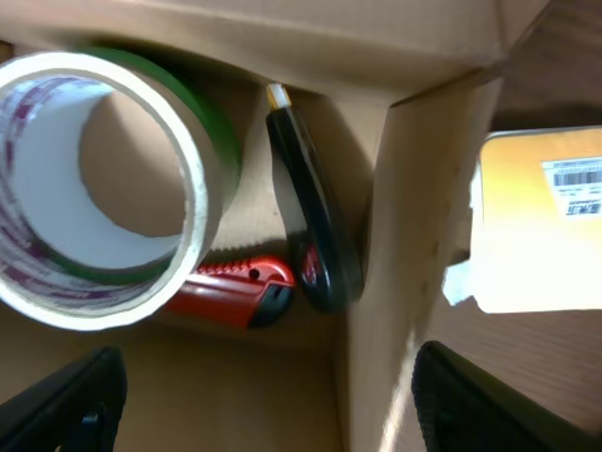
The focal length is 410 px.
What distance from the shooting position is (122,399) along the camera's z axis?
0.091 m

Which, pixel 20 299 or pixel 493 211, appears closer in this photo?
pixel 20 299

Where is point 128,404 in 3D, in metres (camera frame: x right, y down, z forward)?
(-0.068, 0.071, 0.155)

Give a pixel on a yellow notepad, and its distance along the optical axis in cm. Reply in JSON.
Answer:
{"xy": [567, 226], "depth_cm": 18.3}

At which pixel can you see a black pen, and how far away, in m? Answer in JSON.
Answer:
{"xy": [302, 215], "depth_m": 0.163}

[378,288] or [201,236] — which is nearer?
[201,236]

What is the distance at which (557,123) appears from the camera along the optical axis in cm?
19.2

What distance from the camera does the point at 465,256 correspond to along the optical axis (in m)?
0.203

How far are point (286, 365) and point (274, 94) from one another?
5.08 inches

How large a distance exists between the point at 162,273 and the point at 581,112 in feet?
0.636

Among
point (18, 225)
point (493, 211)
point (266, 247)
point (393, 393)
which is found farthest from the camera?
point (266, 247)

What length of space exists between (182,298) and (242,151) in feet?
0.256

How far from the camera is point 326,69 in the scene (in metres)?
0.137

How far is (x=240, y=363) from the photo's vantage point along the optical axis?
196mm

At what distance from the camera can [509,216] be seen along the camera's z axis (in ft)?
0.599

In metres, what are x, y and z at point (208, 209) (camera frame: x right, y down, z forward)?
(-0.030, -0.005, 0.130)

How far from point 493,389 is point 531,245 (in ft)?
0.436

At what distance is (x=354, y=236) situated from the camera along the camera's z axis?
20.3cm

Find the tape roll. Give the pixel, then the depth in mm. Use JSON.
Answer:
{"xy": [77, 188], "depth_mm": 190}

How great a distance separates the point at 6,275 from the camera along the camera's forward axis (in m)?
0.132
